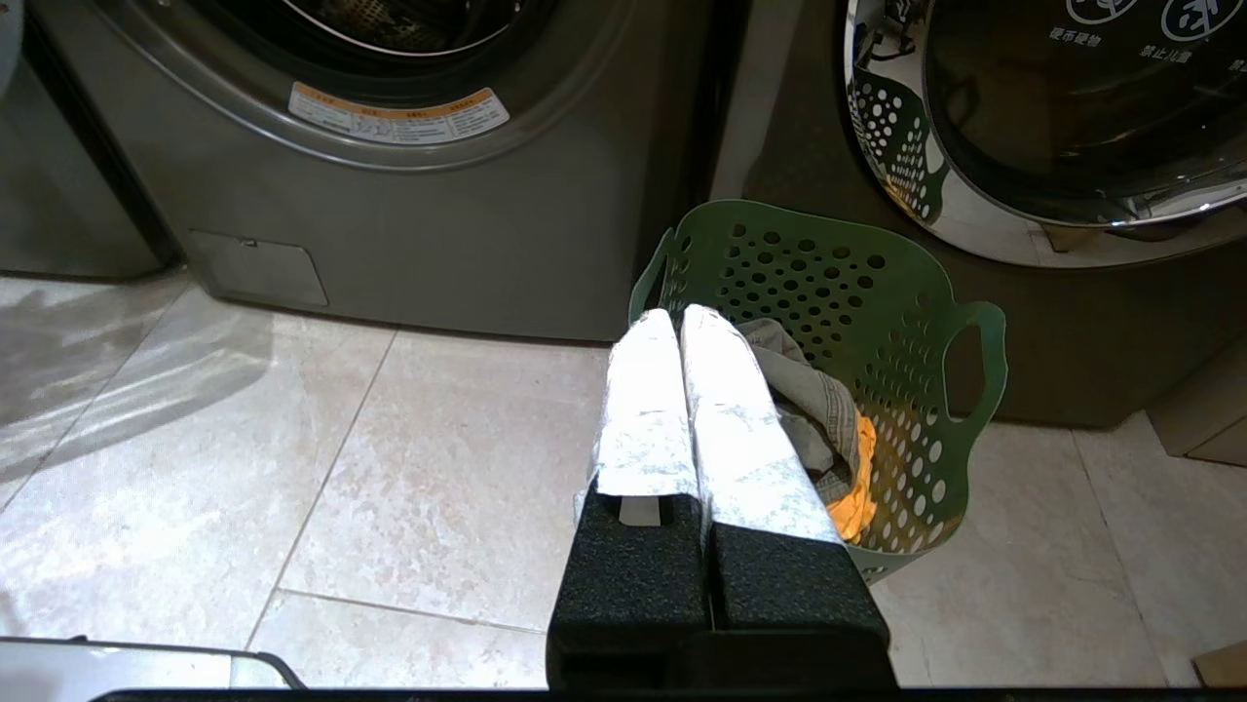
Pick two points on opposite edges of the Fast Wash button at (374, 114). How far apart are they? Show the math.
Real span ≈ 23.8 cm
Opposite edges: (290, 112), (508, 118)
Apparent span = √((508 - 290)² + (118 - 112)²) = 218 px
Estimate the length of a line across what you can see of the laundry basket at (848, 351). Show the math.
Real span ≈ 36.9 cm
Opposite edges: (715, 202), (968, 484)
Apparent span = √((968 - 715)² + (484 - 202)²) = 379 px
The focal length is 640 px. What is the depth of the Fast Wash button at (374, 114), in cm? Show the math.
Distance = focal length × real span / apparent span = 640 × 23.8 / 218 = 69.9 cm
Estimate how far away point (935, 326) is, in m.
0.63
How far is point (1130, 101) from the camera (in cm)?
55.4
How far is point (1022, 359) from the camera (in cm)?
79.8
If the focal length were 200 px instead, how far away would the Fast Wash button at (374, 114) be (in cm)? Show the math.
Distance = focal length × real span / apparent span = 200 × 23.8 / 218 = 21.8 cm
